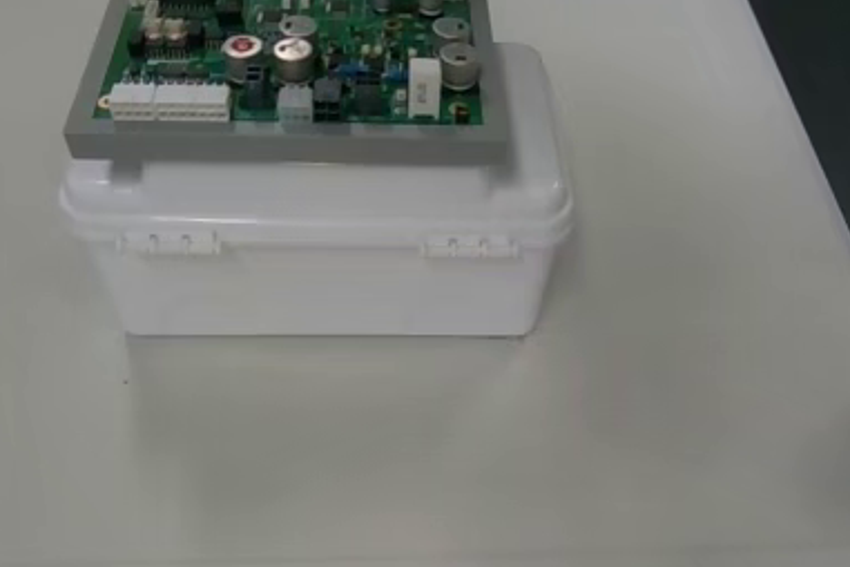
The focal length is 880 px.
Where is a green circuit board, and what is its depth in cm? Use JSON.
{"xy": [192, 10], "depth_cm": 44.2}
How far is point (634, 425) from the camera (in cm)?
49.0
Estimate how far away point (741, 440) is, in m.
0.491
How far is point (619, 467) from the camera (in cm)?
47.2
